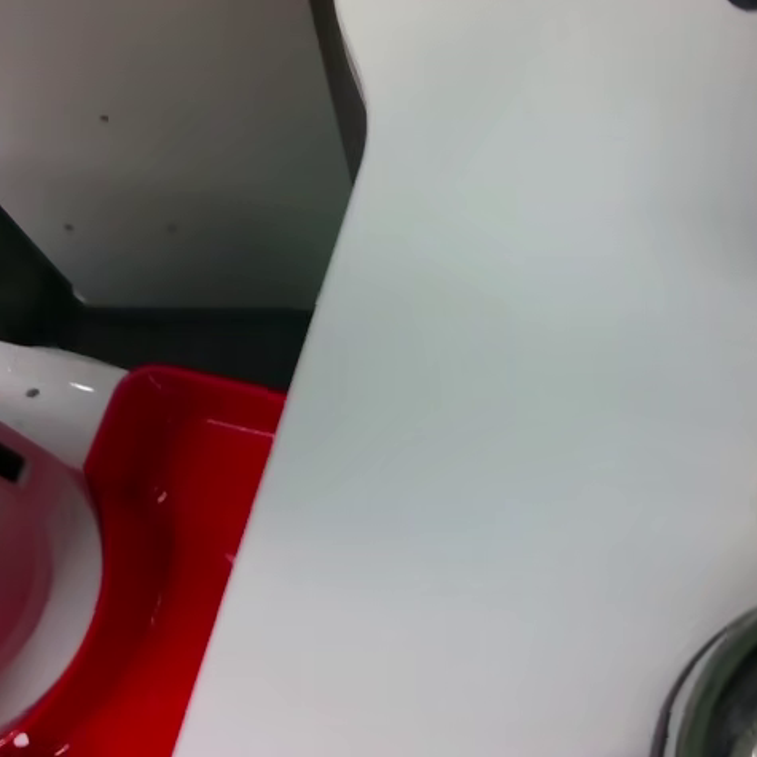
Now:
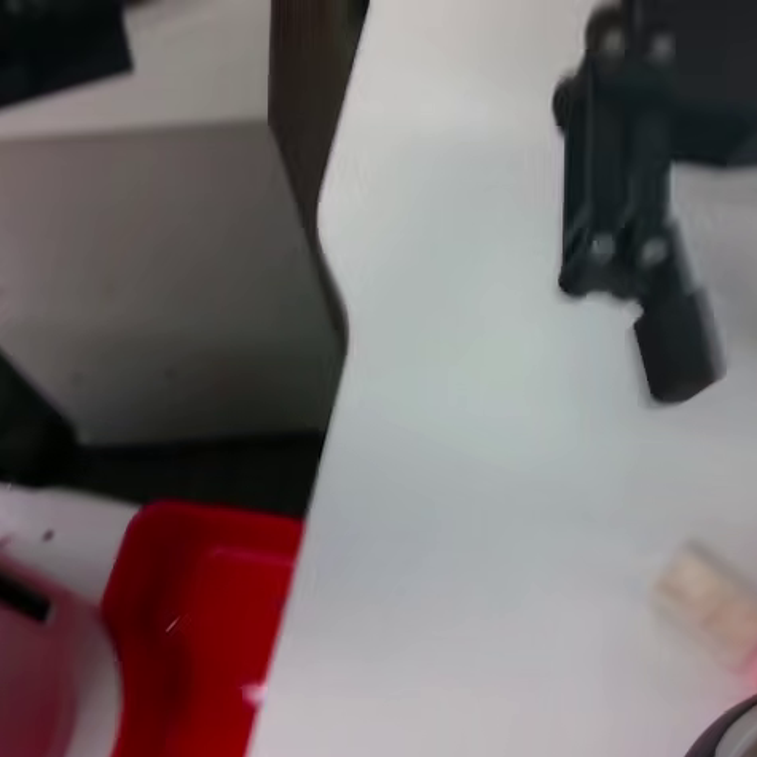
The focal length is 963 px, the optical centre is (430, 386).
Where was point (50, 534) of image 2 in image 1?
[34, 392]
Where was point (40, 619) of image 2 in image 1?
[12, 479]
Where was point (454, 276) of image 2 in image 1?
[520, 62]
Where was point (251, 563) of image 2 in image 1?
[249, 438]
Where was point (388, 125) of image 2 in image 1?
out of view
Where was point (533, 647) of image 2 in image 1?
[596, 543]
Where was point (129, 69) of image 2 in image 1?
out of view
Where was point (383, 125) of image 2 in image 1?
out of view
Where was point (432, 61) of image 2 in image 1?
out of view
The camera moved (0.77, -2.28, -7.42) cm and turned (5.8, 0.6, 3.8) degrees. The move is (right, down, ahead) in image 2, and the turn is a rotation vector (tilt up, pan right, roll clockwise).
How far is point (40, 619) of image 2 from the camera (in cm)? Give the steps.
Match in image 1: (12, 479)
Lens distortion: small
With the camera's turn undone = (12, 479) rotated by (-5.8, -0.6, -3.8) degrees = (3, 608)
Disparity in x = 3 - 40 = -37 px
Pixels from centre = 3 - 430 = -427 px
Depth = (focal length * move right - pixels from centre * move ahead) / disparity = (963 * 0.77 - (-427) * (-7.42)) / (-37) = (741.51 - 3168.34) / (-37) = -2426.83 / (-37) = 65.6 cm
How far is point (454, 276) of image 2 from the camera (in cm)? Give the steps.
Match in image 1: (520, 62)
Lens distortion: small
With the camera's turn undone = (520, 62) rotated by (-5.8, -0.6, -3.8) degrees = (490, 163)
Disparity in y = 163 - 276 = -113 px
Pixels from centre = 163 - 386 = -223 px
Depth = (focal length * move down - pixels from centre * move ahead) / disparity = (963 * (-2.28) - (-223) * (-7.42)) / (-113) = (-2195.64 - 1654.66) / (-113) = -3850.3 / (-113) = 34.1 cm
